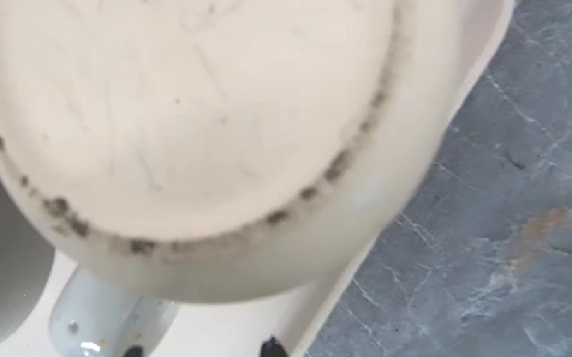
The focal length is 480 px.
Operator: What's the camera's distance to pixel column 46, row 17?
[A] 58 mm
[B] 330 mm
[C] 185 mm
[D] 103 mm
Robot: A
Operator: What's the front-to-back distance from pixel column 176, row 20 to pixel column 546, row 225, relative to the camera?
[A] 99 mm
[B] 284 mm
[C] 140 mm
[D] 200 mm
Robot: A
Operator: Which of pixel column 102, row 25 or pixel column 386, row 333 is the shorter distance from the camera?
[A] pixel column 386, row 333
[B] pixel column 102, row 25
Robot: B
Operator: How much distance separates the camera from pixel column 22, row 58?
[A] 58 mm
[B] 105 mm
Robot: A
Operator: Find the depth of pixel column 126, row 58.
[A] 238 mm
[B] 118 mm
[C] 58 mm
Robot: C
